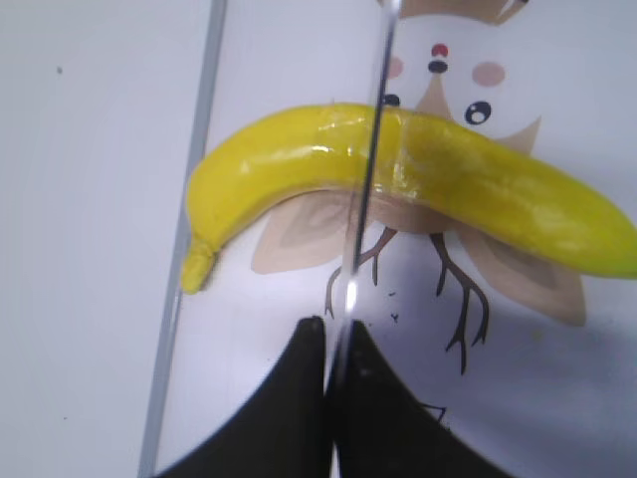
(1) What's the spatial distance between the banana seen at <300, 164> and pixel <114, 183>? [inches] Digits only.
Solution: 3.2
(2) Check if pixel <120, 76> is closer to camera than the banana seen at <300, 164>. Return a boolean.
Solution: False
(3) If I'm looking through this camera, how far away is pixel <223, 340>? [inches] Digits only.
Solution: 7.6
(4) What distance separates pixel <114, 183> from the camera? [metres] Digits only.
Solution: 0.202
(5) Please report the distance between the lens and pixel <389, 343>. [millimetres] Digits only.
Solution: 185
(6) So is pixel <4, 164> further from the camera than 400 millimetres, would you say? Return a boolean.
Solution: False
